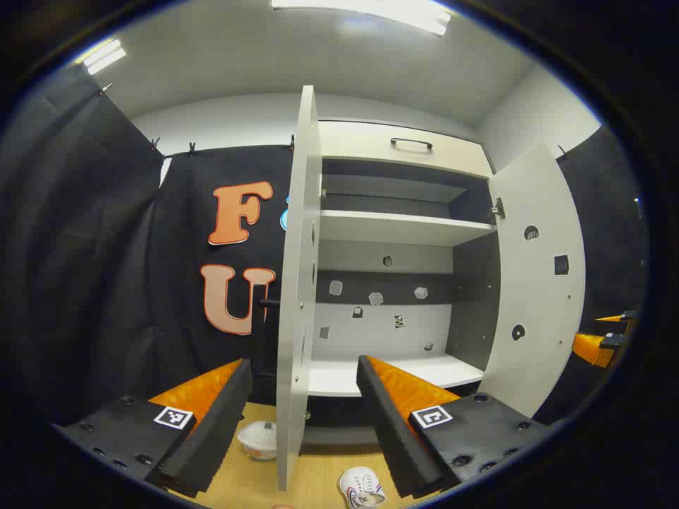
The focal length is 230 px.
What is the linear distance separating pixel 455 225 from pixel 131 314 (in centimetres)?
106.6

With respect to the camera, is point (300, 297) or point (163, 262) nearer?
point (300, 297)

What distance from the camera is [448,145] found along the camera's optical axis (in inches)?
20.28

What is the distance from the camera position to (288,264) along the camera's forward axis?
189mm

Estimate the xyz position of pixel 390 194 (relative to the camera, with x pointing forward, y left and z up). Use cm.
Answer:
(65.6, -16.0, 20.7)

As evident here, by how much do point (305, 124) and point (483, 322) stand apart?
0.597 metres

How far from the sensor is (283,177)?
32.14 inches

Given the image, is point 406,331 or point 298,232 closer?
point 298,232

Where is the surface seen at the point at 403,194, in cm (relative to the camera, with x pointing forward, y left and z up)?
(65.7, -20.2, 20.6)

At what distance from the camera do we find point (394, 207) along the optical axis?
68.3cm

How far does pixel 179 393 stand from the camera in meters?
0.072

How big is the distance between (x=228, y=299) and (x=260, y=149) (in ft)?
2.467

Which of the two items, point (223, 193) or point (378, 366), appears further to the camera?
point (223, 193)

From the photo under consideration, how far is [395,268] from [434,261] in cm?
13.5

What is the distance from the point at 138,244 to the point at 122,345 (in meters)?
0.462

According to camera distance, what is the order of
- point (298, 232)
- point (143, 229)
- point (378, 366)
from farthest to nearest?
point (143, 229) > point (298, 232) > point (378, 366)

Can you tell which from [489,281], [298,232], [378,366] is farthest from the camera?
[489,281]

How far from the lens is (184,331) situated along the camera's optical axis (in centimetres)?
62.5

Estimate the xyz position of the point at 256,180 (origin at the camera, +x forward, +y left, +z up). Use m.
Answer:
(0.805, 0.319, 0.335)

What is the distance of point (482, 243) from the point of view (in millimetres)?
513

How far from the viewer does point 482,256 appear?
512mm

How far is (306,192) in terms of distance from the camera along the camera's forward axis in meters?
0.219

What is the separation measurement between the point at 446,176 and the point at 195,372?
1107 mm
